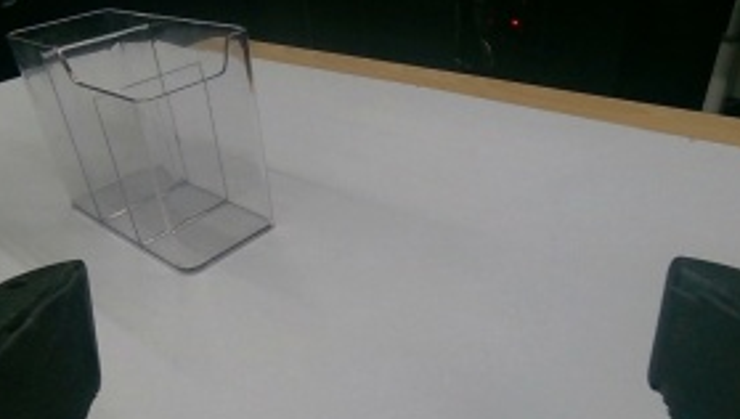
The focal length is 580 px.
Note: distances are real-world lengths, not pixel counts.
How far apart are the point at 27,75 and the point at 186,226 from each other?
123 mm

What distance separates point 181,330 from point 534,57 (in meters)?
2.013

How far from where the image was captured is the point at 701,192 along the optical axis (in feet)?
1.044

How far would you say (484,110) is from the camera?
0.431 metres

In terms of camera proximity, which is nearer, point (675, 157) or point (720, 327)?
point (720, 327)

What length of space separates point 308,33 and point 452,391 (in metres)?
1.594

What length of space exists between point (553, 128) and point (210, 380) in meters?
0.285

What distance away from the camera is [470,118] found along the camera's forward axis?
1.375 ft

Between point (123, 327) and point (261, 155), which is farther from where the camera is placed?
point (261, 155)

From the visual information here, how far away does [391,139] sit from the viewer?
39.6 cm

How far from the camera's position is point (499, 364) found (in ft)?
0.701

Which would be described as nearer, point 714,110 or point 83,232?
point 83,232

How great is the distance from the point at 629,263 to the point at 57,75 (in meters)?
0.276

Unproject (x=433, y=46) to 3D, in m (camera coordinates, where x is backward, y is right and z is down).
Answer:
(-1.778, 0.186, -0.487)

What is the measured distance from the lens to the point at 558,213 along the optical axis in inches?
11.99

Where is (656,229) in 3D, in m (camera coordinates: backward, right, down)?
(-0.288, 0.137, 0.010)

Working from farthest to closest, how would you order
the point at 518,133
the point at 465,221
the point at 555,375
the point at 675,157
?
1. the point at 518,133
2. the point at 675,157
3. the point at 465,221
4. the point at 555,375

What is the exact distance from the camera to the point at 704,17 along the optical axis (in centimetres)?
150.9

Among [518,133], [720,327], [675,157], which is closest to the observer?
[720,327]

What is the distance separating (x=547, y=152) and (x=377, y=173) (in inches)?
4.14

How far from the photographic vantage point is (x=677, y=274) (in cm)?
8.1

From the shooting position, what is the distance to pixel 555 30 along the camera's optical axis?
191.7cm

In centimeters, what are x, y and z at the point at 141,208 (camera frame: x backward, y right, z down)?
(-26.4, -10.8, -0.1)
